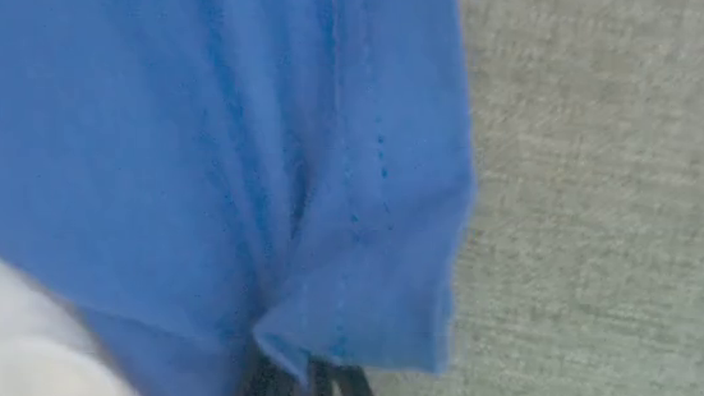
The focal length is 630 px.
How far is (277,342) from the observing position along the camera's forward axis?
90 millimetres

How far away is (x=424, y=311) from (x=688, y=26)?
0.171 feet

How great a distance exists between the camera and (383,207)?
0.093 m

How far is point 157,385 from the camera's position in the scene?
9.3 centimetres

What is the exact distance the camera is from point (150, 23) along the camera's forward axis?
93 millimetres

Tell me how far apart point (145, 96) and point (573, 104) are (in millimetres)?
62

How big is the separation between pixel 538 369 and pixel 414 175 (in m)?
0.036

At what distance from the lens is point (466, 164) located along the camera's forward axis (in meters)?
0.093

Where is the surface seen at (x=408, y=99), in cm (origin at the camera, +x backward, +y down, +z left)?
(-9.3, -1.4, -0.8)

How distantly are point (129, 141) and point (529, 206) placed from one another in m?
0.060

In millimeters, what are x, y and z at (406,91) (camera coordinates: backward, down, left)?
(-92, -15, -8)

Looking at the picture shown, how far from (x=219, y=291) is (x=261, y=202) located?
0.050 ft

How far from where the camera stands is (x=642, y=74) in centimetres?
9.4

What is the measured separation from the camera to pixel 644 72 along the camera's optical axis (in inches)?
3.69

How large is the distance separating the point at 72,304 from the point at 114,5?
4.5 cm

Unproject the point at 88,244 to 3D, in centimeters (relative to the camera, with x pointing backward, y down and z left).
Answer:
(-9.3, 0.7, 4.0)

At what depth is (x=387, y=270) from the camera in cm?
9.1

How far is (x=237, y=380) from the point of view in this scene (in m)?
0.096
